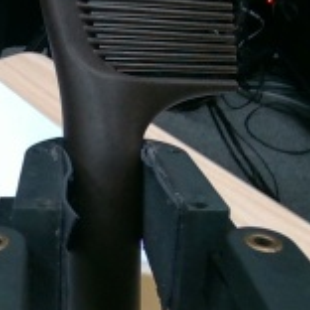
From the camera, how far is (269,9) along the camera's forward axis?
179.1cm

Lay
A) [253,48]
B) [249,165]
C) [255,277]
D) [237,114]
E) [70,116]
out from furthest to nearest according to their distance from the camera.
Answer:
[253,48], [237,114], [249,165], [70,116], [255,277]

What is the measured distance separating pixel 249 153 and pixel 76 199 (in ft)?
4.79

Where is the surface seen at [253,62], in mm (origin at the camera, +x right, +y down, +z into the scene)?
(395, -385, 1906)

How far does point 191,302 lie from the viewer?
81 millimetres

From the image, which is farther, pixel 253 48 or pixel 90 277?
pixel 253 48

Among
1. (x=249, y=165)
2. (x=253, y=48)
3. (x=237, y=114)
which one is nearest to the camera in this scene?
(x=249, y=165)

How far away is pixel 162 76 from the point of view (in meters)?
0.09

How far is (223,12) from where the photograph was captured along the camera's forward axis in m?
0.10

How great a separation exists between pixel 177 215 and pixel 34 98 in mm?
369

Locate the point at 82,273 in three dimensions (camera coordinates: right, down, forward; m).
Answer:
(-0.015, 0.025, 0.090)

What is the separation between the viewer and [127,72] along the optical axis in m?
0.09

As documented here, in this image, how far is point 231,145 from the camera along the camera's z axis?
153.9cm

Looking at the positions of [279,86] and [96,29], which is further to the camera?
[279,86]

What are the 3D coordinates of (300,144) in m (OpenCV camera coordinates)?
(0.489, -0.038, 1.616)

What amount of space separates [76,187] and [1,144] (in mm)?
268

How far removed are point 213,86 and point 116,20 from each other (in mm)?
24

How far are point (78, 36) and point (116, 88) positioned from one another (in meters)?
0.01

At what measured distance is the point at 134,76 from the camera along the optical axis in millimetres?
86

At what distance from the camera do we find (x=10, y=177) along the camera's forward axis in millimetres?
307

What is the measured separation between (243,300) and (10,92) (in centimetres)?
37.3

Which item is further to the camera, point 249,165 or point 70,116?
point 249,165

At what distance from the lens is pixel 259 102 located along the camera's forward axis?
1.77 metres
